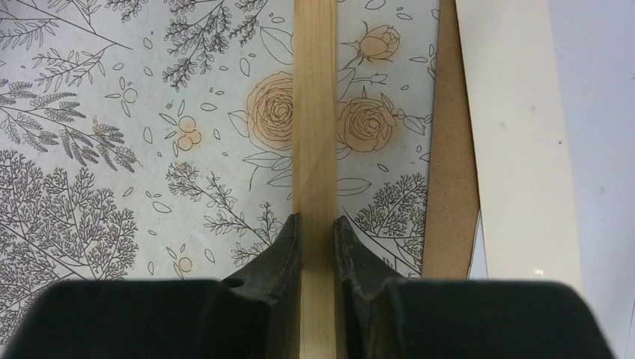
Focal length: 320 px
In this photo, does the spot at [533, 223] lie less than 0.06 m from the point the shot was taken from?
No
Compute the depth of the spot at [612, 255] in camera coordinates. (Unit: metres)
Around 0.136 m
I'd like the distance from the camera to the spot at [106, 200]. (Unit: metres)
Around 0.171 m
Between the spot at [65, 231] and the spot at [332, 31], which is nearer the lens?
The spot at [332, 31]
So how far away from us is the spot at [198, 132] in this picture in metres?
Around 0.166 m
